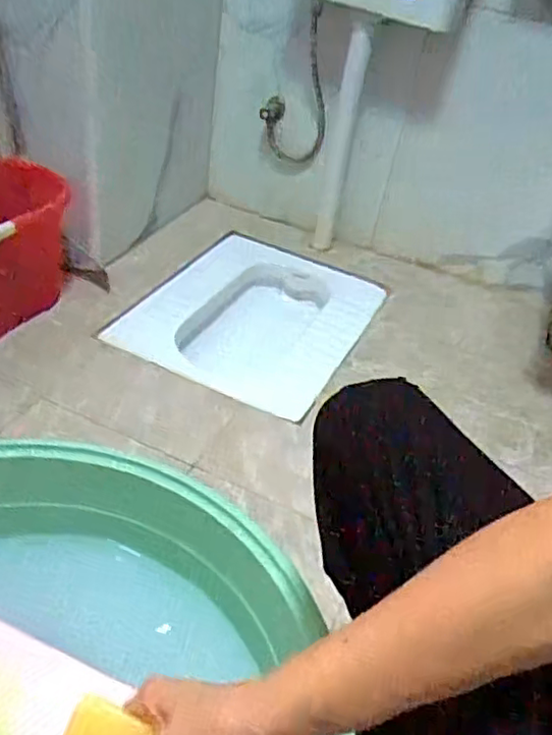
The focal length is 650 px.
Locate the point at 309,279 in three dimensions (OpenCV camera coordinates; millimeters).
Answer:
(84, -225, 1687)

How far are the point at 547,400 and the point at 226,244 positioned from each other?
821 millimetres

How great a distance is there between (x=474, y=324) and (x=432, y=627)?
1.235m

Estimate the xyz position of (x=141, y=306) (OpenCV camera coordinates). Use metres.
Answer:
(-0.280, -0.125, 1.361)

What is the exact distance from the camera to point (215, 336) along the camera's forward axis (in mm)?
1457

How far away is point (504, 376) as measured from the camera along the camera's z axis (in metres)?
1.386

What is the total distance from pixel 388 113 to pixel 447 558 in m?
1.464

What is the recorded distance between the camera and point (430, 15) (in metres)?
1.400

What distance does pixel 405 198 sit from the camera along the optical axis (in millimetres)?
1843

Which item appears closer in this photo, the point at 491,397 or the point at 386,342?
the point at 491,397

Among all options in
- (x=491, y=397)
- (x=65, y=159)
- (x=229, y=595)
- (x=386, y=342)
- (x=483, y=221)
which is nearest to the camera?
(x=229, y=595)

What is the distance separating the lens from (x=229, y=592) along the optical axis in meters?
0.768

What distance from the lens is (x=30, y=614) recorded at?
809 millimetres

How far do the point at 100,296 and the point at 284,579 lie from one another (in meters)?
0.898

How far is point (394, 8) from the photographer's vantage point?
1341mm

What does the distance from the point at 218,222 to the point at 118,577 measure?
1.161 meters

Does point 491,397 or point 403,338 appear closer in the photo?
point 491,397

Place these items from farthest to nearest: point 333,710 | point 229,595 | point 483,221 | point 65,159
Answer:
point 483,221
point 65,159
point 229,595
point 333,710

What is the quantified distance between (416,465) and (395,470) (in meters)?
0.016

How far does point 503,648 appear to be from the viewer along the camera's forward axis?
1.206 feet

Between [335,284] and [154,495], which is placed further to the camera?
[335,284]

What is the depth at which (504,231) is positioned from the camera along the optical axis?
6.068 feet

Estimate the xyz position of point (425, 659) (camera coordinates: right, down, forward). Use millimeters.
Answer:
(87, 170, 375)
